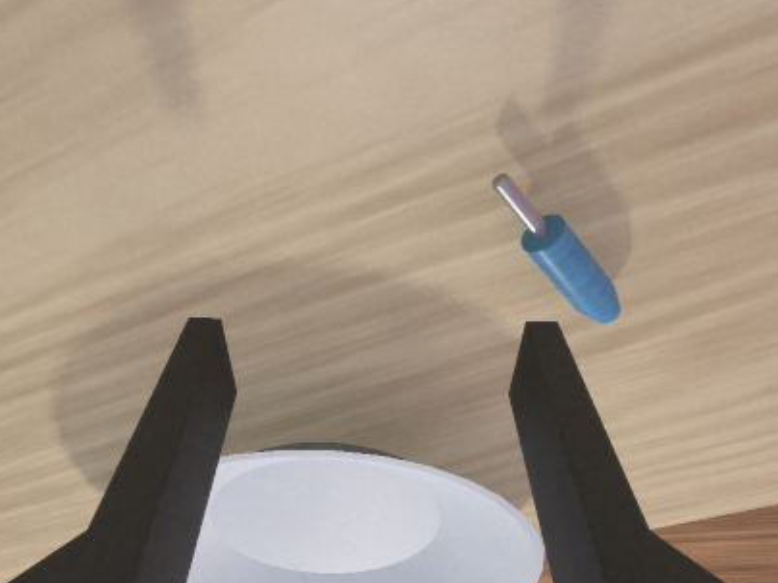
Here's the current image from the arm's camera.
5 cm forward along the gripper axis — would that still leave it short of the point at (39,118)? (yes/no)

No

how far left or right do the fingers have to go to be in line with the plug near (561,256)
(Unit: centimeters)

4.1 cm to the right

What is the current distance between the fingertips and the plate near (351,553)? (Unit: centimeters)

14.1 cm

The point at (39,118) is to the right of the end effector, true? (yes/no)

No

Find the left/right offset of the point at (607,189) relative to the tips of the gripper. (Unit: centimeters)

5.2 cm to the right

